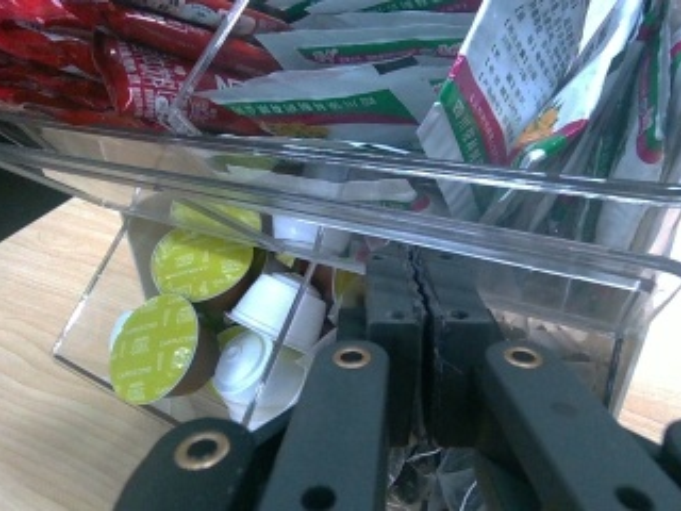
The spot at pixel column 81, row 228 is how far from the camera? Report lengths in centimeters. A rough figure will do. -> 52 cm
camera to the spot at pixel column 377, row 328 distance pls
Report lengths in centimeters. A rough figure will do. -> 8 cm
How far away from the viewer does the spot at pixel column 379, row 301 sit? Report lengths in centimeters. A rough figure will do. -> 9 cm
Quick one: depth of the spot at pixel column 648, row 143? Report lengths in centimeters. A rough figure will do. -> 10 cm
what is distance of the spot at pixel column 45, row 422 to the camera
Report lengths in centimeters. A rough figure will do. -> 32 cm
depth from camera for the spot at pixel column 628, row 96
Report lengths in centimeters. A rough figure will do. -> 11 cm
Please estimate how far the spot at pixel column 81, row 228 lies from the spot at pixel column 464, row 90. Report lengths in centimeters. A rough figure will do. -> 51 cm
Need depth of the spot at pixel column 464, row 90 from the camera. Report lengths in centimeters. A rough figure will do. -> 11 cm
